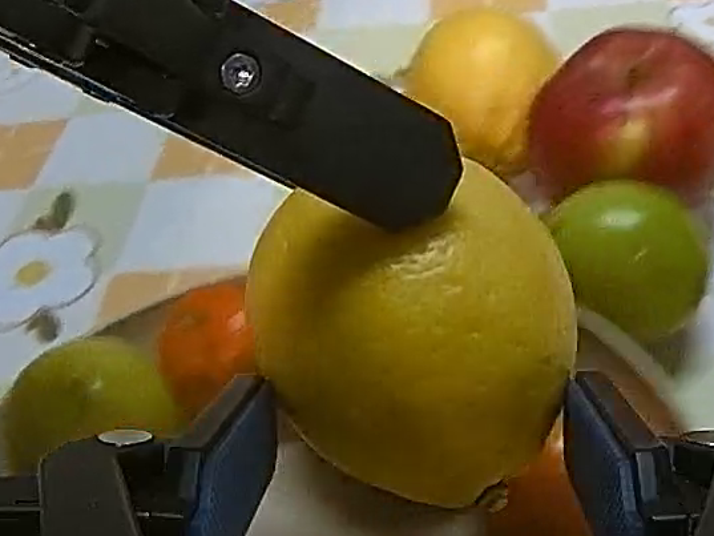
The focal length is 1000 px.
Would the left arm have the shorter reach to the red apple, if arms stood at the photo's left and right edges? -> no
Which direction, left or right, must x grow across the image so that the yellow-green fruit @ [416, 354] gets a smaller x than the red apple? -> right
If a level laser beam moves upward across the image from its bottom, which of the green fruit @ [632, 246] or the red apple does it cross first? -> the green fruit
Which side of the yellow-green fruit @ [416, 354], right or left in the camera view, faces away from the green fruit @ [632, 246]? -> left
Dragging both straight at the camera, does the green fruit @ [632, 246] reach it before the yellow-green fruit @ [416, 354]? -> no
